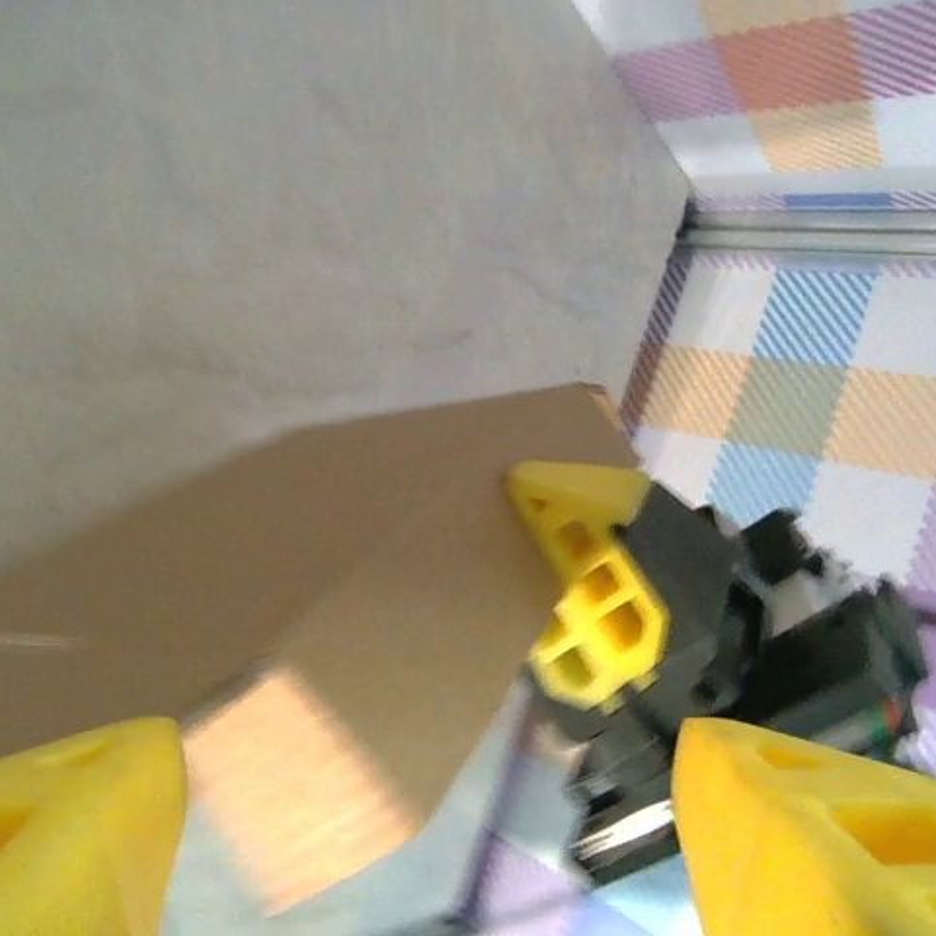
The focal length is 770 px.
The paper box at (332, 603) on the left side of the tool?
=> yes
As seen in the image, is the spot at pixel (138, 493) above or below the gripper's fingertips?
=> above
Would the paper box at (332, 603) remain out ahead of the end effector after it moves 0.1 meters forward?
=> no
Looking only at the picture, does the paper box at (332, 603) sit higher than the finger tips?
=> yes
